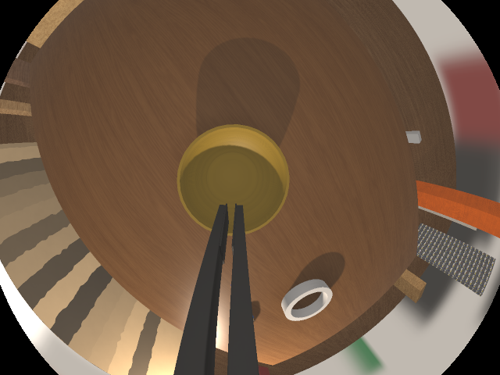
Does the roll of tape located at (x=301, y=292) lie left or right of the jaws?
right
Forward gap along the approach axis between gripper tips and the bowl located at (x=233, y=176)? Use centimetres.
8.5 centimetres
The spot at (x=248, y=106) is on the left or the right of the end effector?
right
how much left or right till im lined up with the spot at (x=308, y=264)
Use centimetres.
11.0 centimetres to the right
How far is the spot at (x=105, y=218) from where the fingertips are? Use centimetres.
21.4 centimetres
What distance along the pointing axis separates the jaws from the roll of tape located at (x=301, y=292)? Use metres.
0.015 metres
